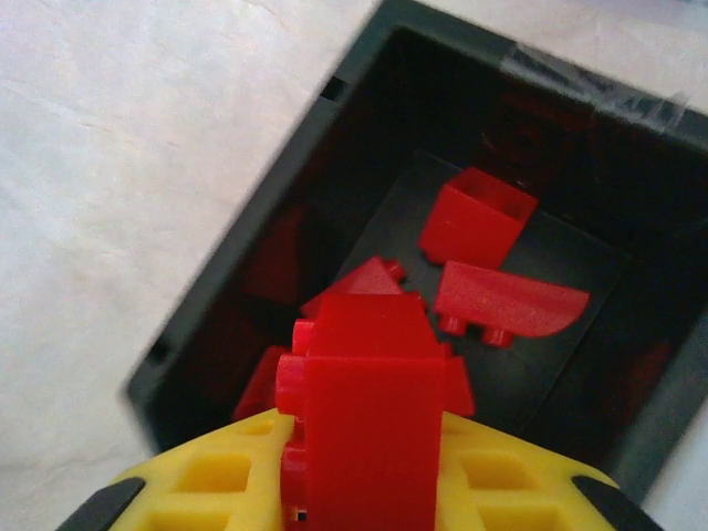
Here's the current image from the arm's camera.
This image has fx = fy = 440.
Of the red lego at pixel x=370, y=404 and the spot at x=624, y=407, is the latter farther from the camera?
Yes
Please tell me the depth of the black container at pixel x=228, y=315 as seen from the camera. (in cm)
Approximately 13.8 cm
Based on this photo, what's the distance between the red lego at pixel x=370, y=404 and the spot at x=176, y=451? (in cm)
Approximately 3.7 cm
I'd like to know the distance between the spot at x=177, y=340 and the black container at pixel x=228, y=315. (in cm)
Approximately 1.7 cm
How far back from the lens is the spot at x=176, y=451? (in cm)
Approximately 7.1 cm
